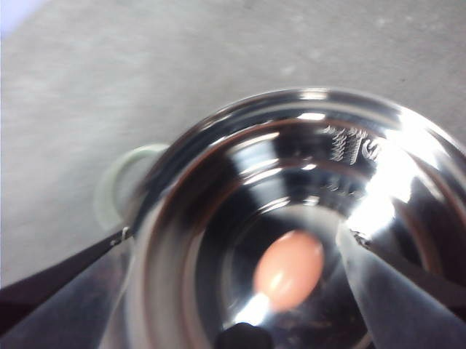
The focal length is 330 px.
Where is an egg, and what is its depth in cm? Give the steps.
Position in the image: (289, 267)
Edges: (266, 296), (316, 240)
Span in pixels = √((316 − 266)² + (296 − 240)²) = 75 px
Real span ≈ 5.5 cm
Distance from the camera = focal length × real span ÷ span in pixels = 330 × 5.5 ÷ 75 = 24.2 cm
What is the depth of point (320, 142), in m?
0.25
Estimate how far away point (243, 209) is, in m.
0.30
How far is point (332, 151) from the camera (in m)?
0.26
